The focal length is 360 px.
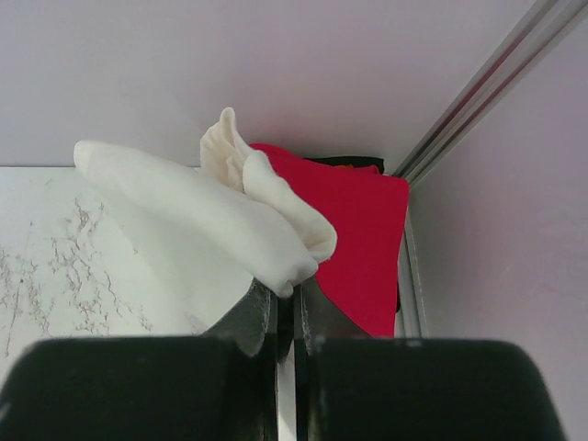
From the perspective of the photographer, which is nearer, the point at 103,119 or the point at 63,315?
the point at 103,119

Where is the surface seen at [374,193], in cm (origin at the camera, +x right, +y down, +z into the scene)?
(11.0, -3.7, 48.0)

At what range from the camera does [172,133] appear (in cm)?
48.1

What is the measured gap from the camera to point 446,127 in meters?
0.465

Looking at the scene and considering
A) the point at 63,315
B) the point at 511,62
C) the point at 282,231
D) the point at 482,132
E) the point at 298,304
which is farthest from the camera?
the point at 63,315

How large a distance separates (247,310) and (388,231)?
40.7cm

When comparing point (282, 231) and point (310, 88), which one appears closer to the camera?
point (282, 231)

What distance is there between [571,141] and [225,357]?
1.271 feet

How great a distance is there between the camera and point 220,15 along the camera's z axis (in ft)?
1.018

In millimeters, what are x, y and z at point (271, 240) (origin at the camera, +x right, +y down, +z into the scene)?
(-8, 7, 133)

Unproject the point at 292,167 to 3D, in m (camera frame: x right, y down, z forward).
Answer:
(0.000, -0.070, 0.469)

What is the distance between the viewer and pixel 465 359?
3.3 cm

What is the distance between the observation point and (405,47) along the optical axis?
35.6 centimetres

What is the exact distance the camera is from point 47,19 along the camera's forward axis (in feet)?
1.004

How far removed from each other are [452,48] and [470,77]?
5.9 centimetres

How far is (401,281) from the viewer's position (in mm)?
579

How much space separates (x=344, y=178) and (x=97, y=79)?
0.309 meters

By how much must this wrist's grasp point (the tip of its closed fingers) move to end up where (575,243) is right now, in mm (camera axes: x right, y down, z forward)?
(253, -2, 165)

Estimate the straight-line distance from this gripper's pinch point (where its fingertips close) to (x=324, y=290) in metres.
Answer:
0.307

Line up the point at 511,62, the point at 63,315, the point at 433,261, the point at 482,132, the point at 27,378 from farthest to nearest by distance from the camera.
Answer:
the point at 433,261 → the point at 63,315 → the point at 482,132 → the point at 511,62 → the point at 27,378

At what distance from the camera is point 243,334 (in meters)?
0.078

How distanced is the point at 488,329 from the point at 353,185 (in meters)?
0.241

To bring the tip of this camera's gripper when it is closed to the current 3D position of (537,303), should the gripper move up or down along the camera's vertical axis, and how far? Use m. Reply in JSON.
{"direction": "down", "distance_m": 0.062}

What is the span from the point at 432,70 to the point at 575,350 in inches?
12.06

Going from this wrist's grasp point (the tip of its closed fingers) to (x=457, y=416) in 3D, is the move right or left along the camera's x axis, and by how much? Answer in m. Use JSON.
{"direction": "right", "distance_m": 0.016}

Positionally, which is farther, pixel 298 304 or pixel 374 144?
pixel 374 144

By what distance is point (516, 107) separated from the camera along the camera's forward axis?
37.7cm
